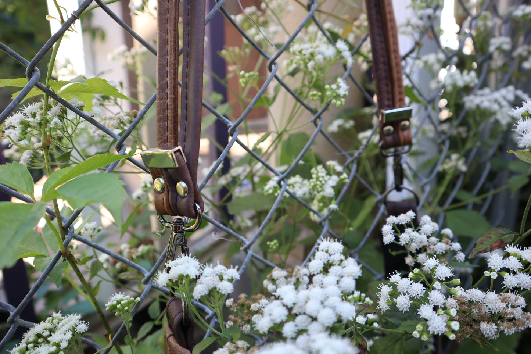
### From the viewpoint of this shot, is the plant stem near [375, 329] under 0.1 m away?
no

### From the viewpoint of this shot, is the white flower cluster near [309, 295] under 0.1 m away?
no

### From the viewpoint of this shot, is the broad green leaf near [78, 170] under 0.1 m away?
no

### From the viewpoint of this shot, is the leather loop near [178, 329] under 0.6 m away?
yes

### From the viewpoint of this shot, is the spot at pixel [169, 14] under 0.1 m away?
no

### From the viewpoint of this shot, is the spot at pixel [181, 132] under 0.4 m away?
yes

